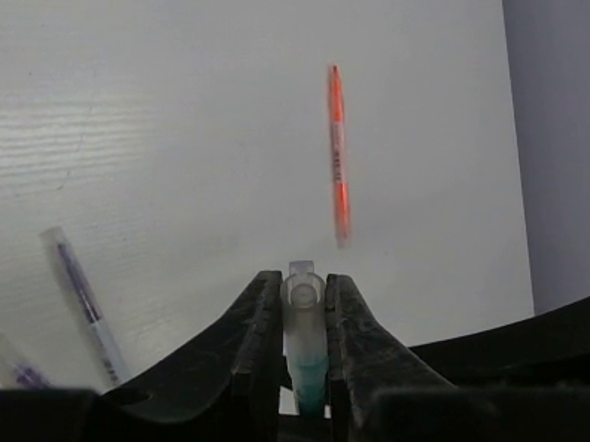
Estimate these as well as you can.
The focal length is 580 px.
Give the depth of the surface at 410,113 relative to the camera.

It's 20.9 in away.

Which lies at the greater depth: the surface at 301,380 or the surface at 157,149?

The surface at 157,149 sits farther back.

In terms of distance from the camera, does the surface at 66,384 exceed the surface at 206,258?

No.

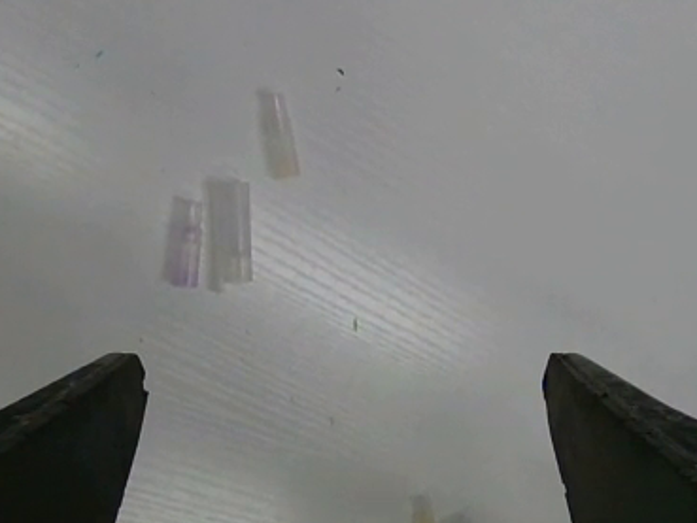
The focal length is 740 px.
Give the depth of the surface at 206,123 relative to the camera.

It's 11.3 in away.

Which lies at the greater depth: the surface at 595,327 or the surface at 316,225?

The surface at 595,327 sits farther back.

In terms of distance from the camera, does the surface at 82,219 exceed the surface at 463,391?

No.

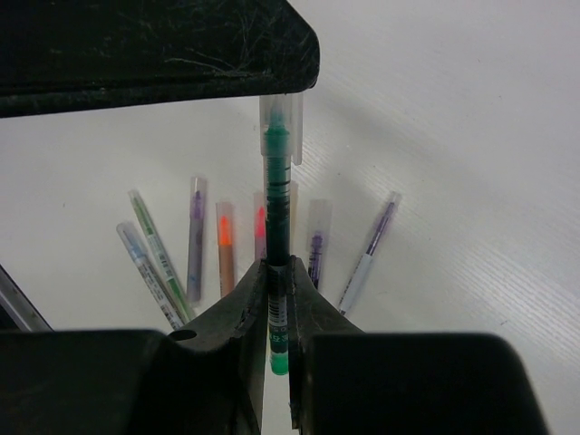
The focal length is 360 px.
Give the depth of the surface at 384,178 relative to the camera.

It's 11.1 in away.

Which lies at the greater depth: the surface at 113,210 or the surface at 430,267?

The surface at 113,210 sits farther back.

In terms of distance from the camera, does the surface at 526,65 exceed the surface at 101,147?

No.

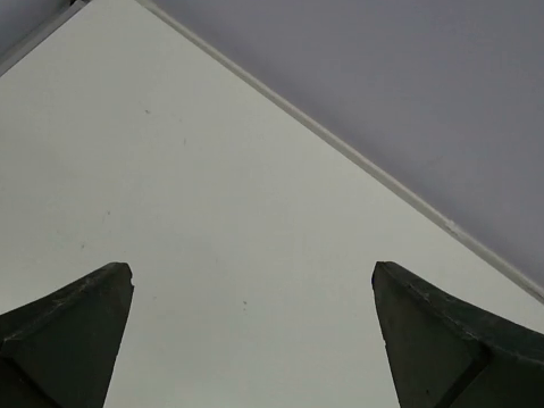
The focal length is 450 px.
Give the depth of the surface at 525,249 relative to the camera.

It's 26.6 in away.

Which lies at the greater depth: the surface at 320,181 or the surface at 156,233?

The surface at 320,181 sits farther back.

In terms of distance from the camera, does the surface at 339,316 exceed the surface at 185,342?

Yes.

